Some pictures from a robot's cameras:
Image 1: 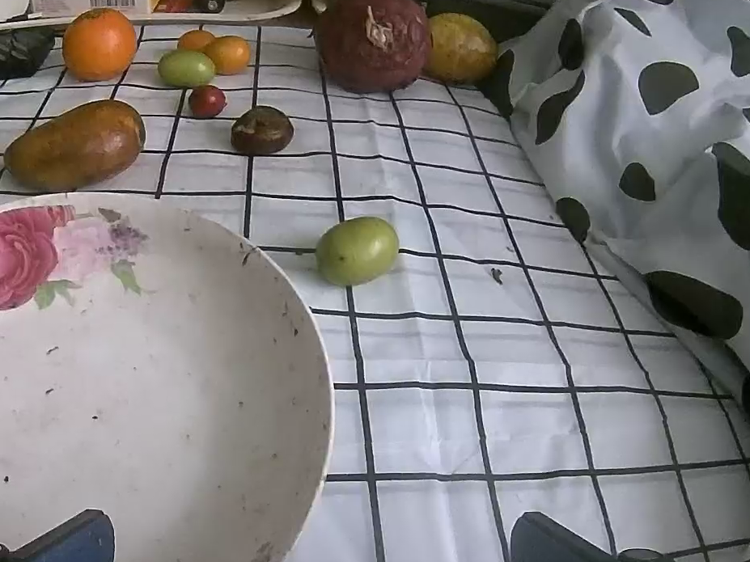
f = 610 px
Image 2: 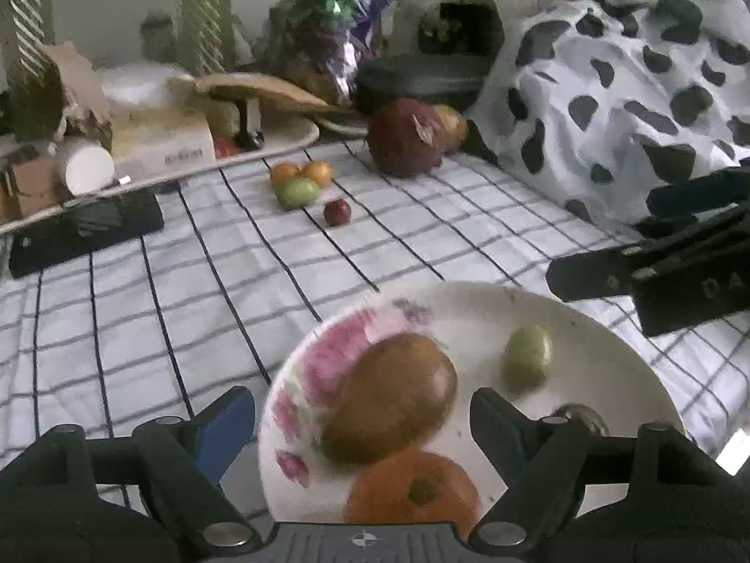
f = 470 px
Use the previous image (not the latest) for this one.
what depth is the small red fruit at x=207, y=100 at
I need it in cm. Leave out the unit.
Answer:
33.3
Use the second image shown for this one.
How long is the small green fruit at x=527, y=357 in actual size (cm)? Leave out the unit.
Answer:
3.7
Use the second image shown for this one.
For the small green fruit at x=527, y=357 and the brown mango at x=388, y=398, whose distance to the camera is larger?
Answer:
small green fruit
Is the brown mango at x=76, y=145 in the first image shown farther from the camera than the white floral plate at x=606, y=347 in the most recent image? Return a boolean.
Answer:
True
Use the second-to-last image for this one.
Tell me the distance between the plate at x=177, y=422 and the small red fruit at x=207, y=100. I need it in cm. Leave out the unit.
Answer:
21.8
